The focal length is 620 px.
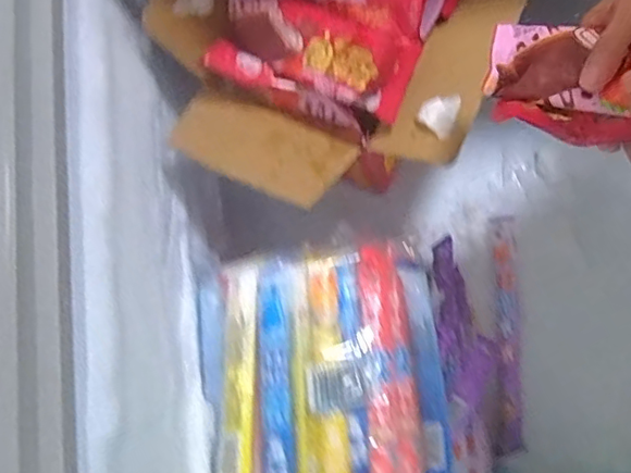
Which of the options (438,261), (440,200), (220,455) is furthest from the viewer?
(440,200)

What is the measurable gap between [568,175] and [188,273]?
0.449 meters

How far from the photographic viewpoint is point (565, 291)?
2.317 feet

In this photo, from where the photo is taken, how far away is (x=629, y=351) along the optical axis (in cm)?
67.9

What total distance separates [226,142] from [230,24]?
12.4 cm

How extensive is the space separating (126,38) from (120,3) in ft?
0.103

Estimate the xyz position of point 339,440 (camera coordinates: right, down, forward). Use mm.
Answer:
(24, 183, 565)

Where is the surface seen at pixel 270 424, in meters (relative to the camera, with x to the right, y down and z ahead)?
(-0.037, 0.165, 0.566)

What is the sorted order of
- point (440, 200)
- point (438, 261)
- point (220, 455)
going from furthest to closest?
1. point (440, 200)
2. point (438, 261)
3. point (220, 455)

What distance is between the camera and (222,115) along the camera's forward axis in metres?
0.603

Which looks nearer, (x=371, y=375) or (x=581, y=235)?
(x=371, y=375)

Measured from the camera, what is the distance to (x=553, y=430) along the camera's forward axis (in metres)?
0.673

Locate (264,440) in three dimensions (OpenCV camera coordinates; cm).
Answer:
(-4.1, 17.8, 56.4)

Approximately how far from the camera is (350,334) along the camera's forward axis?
57.8cm

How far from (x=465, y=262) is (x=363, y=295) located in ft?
0.609

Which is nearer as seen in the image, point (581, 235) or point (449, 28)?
point (449, 28)

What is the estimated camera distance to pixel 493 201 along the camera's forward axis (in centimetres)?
77.1

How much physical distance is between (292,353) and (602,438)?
37.1cm

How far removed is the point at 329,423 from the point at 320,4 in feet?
1.247

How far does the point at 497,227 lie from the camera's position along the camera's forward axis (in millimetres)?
718

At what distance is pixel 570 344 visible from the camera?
697mm

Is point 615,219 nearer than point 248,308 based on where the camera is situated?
No

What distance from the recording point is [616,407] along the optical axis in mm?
667
